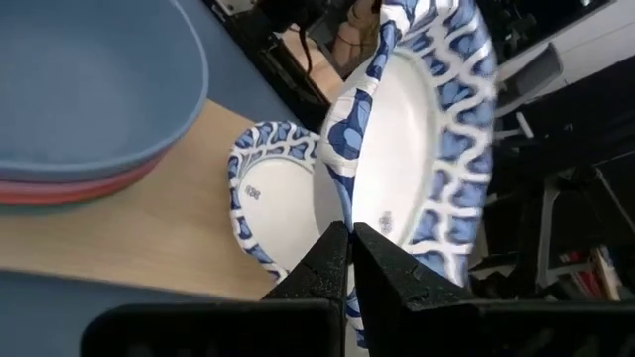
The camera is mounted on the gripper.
the blue-and-white patterned bowl at column 417, row 149 camera depth - 7 inches
range the surface at column 120, row 84 to the blue-and-white patterned bowl at column 417, row 149 - 8 inches
line length the surface at column 445, row 30 to the surface at column 59, row 184 - 8 inches
the surface at column 121, row 128 observed depth - 9 inches
dist the surface at column 121, row 128 to the surface at column 502, row 280 - 24 inches
